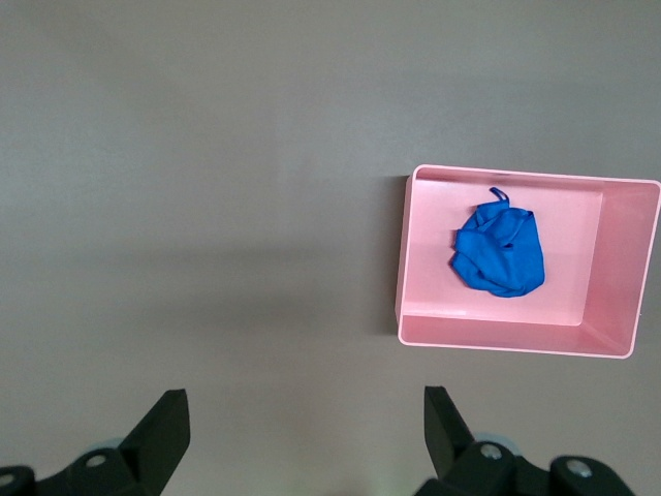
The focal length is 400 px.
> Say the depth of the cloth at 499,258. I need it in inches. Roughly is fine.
Around 23in.
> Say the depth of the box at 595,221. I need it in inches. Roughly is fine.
Around 24in.
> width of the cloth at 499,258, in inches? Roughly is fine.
Around 6in across.
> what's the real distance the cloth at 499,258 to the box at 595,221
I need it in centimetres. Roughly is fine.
approx 18cm
